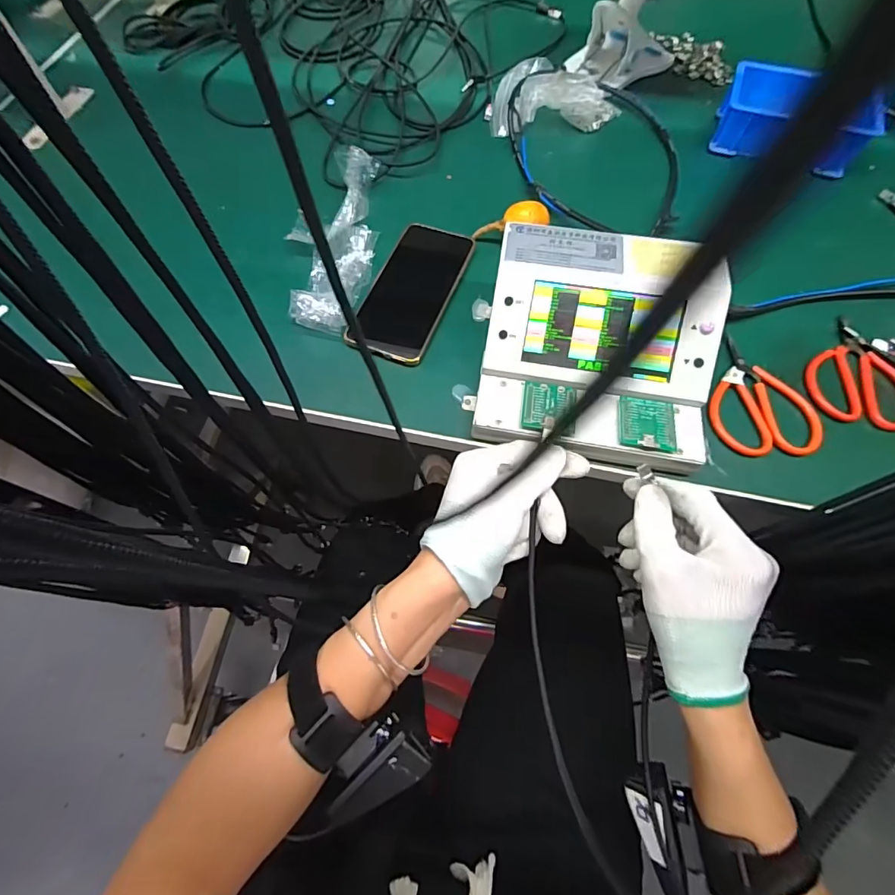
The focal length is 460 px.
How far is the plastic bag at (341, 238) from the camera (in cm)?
45.5
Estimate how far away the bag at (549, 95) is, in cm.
56.5
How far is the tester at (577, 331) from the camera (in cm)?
35.9
